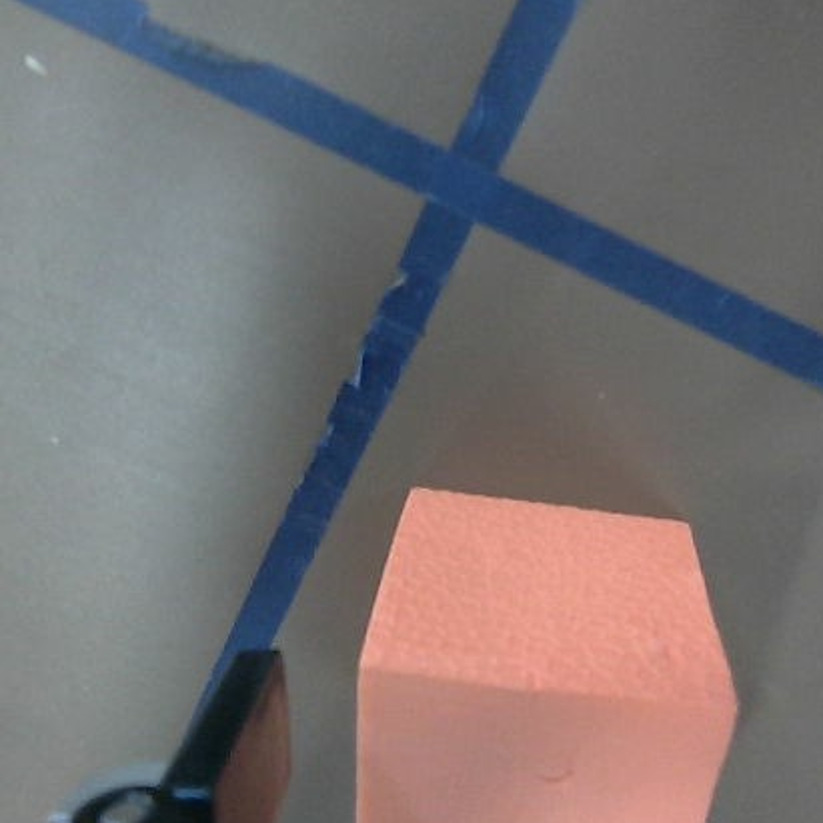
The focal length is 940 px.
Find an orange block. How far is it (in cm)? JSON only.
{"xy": [545, 727], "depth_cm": 14.6}
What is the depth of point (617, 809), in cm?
15.2
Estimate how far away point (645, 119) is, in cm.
16.7
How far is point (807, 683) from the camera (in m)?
0.21
